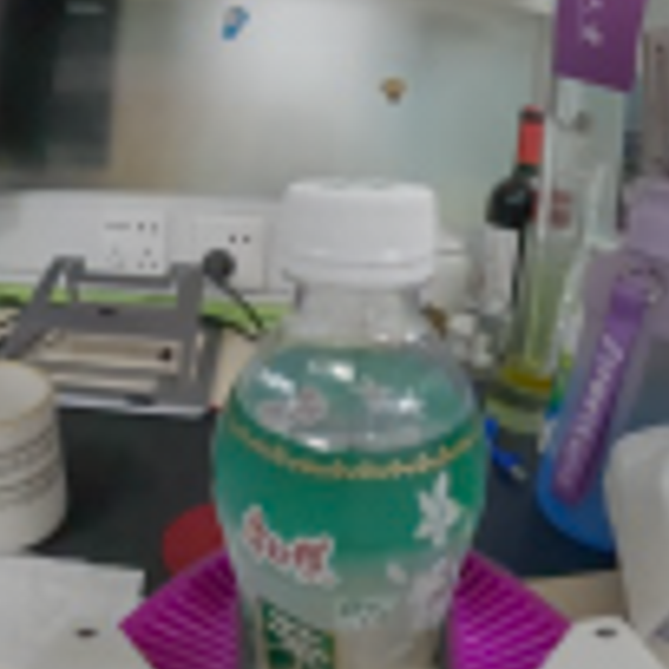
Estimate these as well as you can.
- What distance is the bottle at (x=350, y=554) from the camera at? I need it in centimeters. Leave out the unit.
= 9.0
- Quick one: depth of the spot at (x=626, y=167)? I need it in centimeters. Leave out the unit.
= 44.9
- Of the spot at (x=173, y=508) and the spot at (x=147, y=304), which one is farther from the camera?
= spot at (x=147, y=304)
